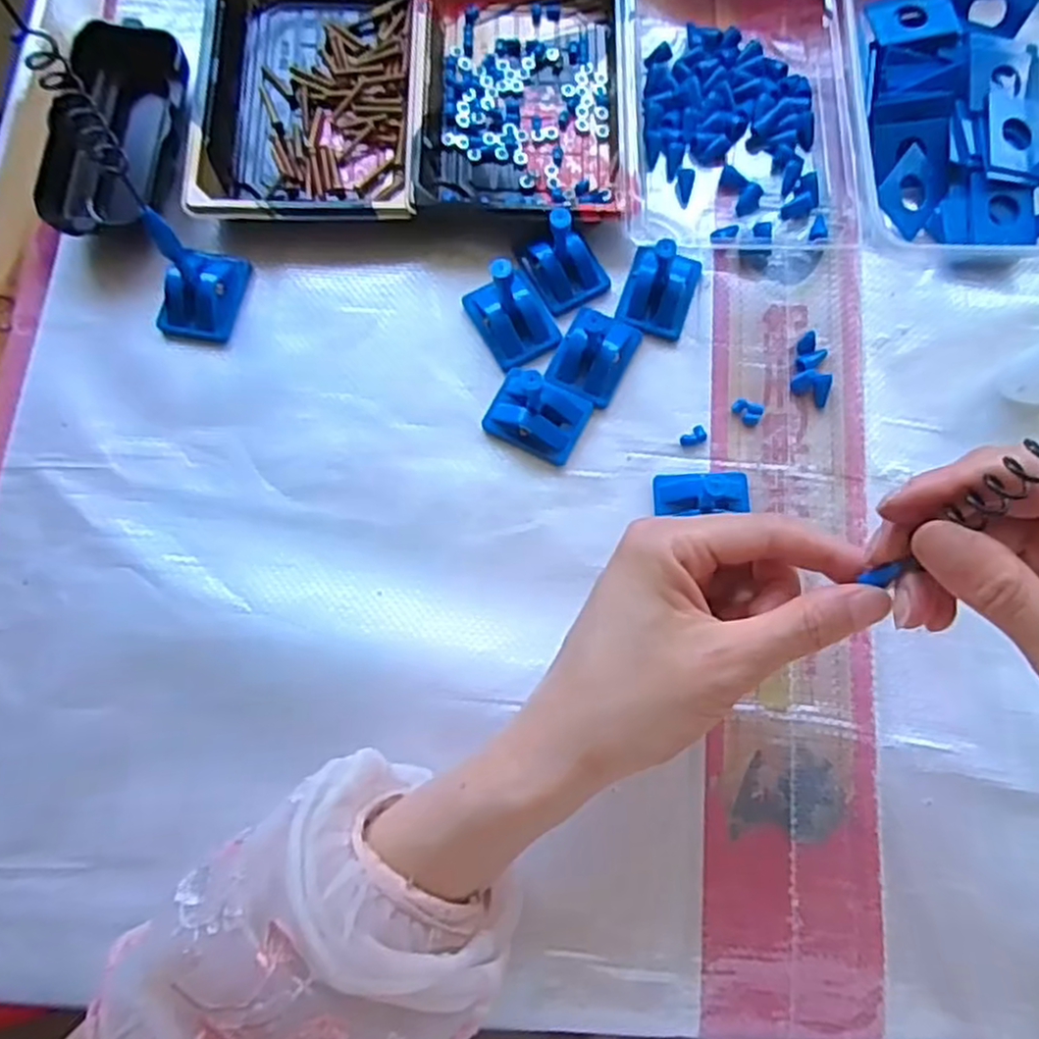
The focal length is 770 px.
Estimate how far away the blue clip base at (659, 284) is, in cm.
37.8
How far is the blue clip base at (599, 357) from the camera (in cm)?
37.0
